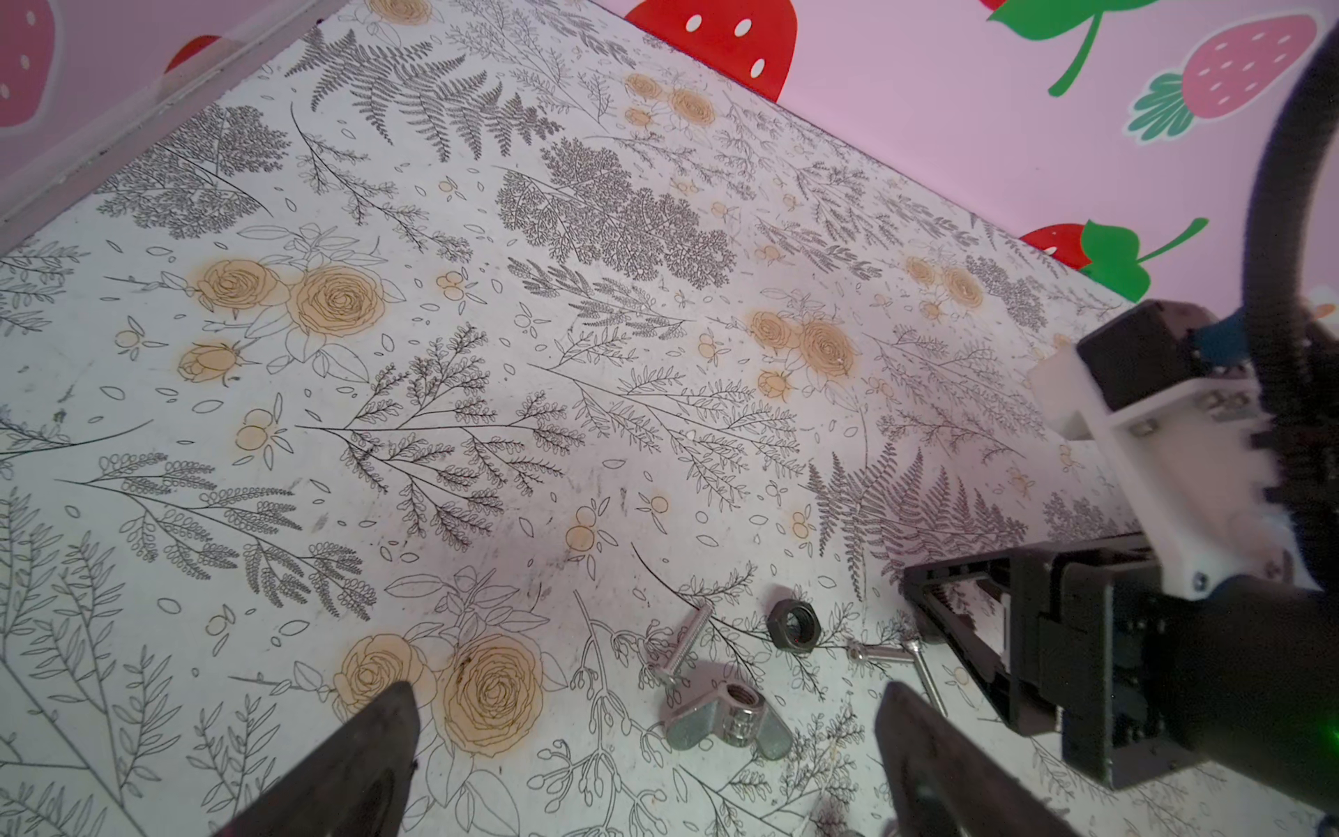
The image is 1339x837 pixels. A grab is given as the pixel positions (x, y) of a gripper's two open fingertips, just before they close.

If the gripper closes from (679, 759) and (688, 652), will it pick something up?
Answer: No

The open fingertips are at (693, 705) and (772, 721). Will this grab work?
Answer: No

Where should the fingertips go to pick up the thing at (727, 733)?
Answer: [[730, 778], [735, 655]]

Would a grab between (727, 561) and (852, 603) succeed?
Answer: No

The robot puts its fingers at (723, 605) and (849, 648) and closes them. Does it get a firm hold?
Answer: Yes

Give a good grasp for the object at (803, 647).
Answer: [[775, 576], [801, 682]]

